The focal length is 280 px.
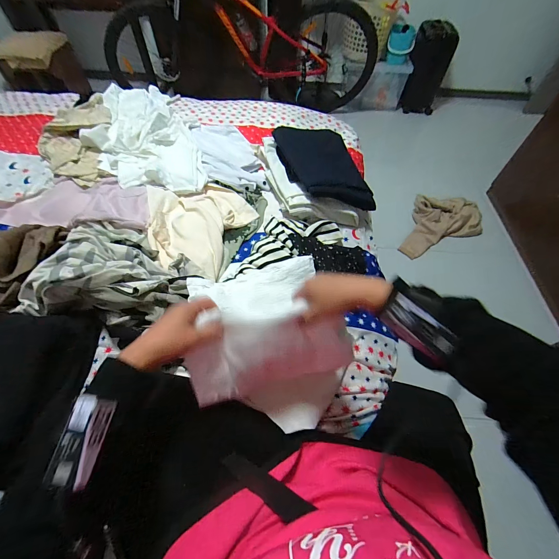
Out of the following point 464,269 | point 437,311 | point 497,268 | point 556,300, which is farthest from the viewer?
point 464,269

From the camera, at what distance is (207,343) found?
0.378 metres

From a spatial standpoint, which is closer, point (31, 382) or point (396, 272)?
point (31, 382)

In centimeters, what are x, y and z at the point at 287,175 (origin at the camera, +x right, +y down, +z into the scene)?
(2.3, -29.8, 79.2)

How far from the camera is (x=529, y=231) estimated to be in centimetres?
153.7

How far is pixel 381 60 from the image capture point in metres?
2.218

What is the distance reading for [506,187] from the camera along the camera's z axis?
65.50 inches

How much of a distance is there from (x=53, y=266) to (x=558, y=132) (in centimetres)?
201.9

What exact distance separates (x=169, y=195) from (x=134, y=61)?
1961 millimetres

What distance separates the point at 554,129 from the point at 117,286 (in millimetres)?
1958

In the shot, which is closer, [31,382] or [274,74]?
[31,382]

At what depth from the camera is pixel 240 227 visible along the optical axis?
740 millimetres

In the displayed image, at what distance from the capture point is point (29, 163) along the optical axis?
0.903 m

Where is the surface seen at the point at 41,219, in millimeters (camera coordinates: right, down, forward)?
(-656, -166, 762)

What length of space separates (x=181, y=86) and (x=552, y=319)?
2.855 metres

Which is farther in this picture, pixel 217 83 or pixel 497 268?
pixel 217 83

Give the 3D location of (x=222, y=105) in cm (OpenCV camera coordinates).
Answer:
(-23.3, -70.9, 113.0)

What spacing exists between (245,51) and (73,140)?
159.2 cm

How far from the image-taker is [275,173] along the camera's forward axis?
811 millimetres

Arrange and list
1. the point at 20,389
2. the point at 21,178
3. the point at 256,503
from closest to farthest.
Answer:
the point at 256,503 < the point at 20,389 < the point at 21,178

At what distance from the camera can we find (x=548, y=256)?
143.4 cm

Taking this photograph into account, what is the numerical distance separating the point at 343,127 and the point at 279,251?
85.2cm

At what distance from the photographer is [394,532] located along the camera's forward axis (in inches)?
8.71
